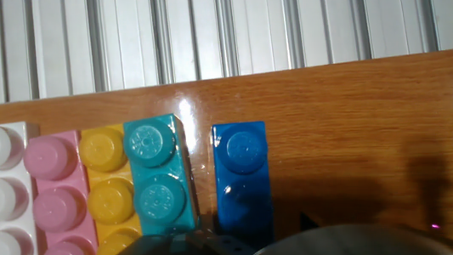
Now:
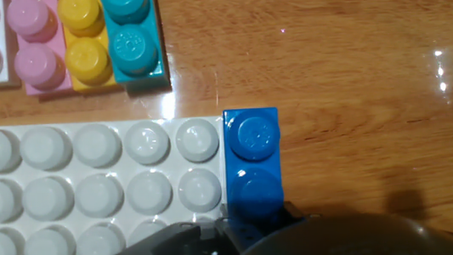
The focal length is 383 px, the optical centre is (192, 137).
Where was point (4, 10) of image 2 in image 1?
[38, 242]
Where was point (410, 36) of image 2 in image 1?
out of view
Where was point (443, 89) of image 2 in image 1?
out of view
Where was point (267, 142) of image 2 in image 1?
moved
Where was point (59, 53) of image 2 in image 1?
out of view
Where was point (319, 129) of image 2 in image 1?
out of view
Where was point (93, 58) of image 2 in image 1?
out of view
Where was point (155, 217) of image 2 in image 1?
out of view
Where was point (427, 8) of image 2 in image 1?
out of view
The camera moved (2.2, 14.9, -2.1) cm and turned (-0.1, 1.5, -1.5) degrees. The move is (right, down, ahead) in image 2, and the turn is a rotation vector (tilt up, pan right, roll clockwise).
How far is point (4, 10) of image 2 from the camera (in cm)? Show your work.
In image 1: (38, 242)
Lens distortion: small
With the camera's turn undone = (38, 242) rotated by (0.1, -1.5, 1.5) degrees = (24, 238)
Shift in y = 238 - 10 = 228 px
Pixels from centre = 238 - 137 = 101 px
Depth = (focal length × move down - pixels from centre × move ahead) / shift = (383 × 14.9 - 101 × (-2.1)) / 228 = (5706.7 - (-212.1)) / 228 = 5918.8 / 228 = 26.0 cm
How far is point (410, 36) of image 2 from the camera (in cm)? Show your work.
In image 1: out of view, so can't triangulate
Depth ≈ 27.4 cm
